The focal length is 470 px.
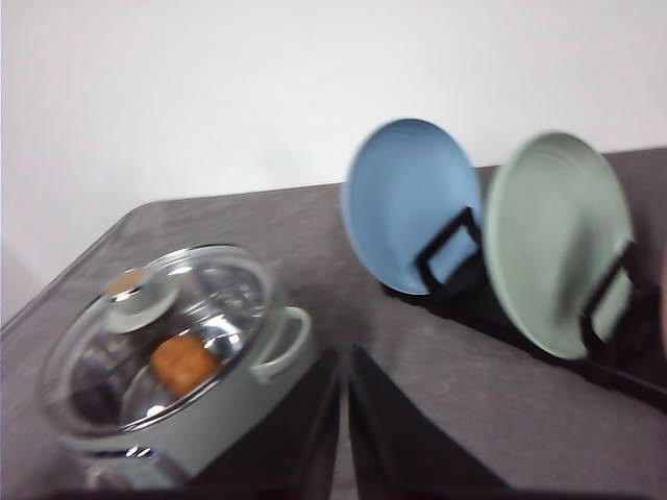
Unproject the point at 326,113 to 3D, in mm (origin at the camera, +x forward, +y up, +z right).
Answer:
(802, 231, -27)

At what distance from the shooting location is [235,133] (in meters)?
0.897

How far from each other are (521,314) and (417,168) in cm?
23.5

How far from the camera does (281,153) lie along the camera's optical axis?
887mm

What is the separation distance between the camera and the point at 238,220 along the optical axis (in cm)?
88.6

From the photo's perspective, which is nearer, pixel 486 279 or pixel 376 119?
pixel 486 279

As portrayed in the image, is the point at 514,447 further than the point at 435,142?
No

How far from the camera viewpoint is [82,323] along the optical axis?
508 millimetres

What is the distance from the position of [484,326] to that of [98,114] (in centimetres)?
89.5

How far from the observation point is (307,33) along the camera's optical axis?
0.727 m

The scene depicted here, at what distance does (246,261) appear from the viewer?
0.505 meters

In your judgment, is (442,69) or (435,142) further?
(442,69)

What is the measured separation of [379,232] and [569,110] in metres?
0.354

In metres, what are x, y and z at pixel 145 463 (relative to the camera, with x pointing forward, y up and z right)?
(0.374, -0.169, -0.155)

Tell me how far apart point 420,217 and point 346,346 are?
0.175 metres

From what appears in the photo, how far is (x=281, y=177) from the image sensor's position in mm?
923

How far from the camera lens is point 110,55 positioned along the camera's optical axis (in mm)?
881

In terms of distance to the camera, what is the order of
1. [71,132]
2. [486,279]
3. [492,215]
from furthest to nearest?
[71,132]
[486,279]
[492,215]

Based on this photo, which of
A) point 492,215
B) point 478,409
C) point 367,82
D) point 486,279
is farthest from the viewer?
point 367,82

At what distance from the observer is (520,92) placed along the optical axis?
2.202 ft

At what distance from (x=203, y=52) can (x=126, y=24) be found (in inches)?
5.94

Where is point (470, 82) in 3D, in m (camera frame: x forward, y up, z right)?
(0.687, 0.241, 0.186)

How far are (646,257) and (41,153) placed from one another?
1.236 metres
